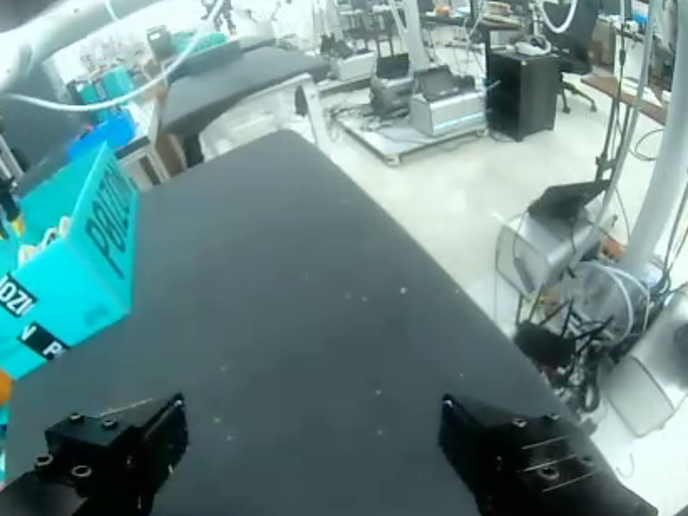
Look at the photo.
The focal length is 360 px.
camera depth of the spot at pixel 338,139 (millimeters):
2305
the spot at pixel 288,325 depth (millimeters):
376
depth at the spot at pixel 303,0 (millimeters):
3739
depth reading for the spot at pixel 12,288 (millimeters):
310
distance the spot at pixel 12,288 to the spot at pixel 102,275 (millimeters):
140
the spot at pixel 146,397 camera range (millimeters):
334
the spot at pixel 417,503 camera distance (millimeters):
226
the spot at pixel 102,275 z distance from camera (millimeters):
392
